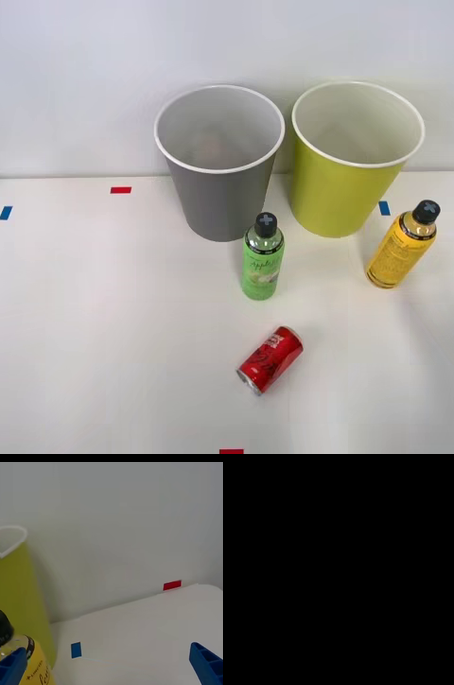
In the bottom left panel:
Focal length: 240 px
Relative to the camera, the surface at x=20, y=580 sits at a depth of 330 millimetres.
The Euclidean distance from the surface at x=120, y=488 to the surface at x=20, y=580 measures 239 millimetres.
The camera's distance to the surface at x=200, y=615 comes out to 472 millimetres.
The estimated depth of the surface at x=14, y=531 from the camera is 397 millimetres.
The surface at x=125, y=473 lies at roughly 426 millimetres from the camera.
The range from the camera to the surface at x=120, y=488 is 436 millimetres.
